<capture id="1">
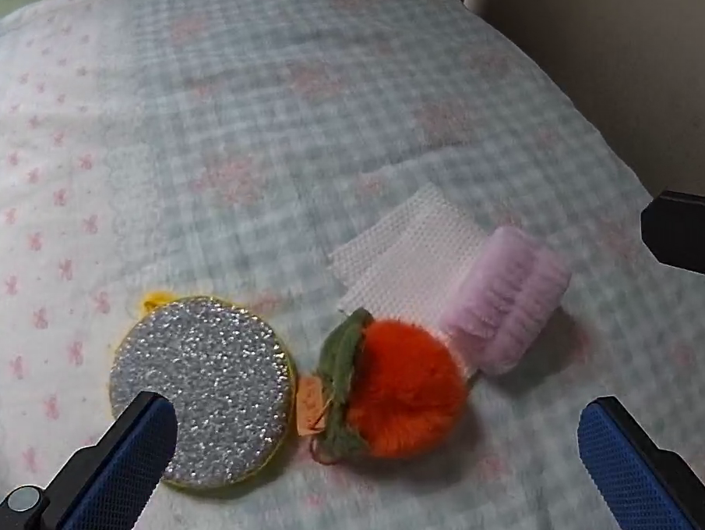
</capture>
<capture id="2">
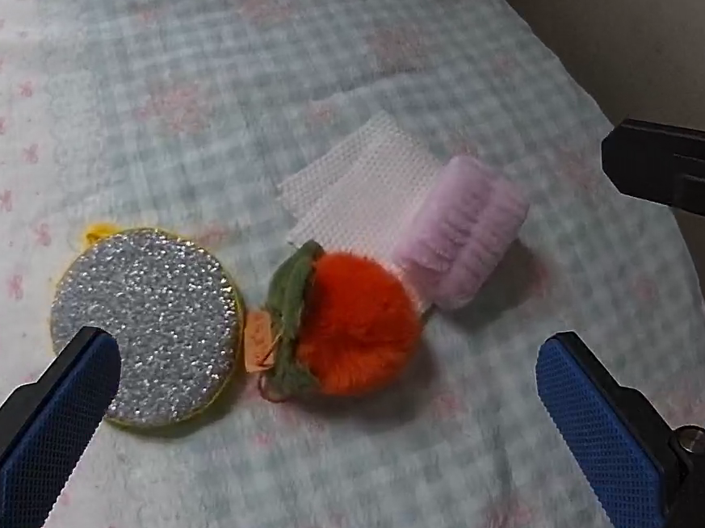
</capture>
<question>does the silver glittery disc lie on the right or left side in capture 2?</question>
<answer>Left.</answer>
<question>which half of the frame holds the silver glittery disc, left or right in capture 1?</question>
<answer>Left.</answer>
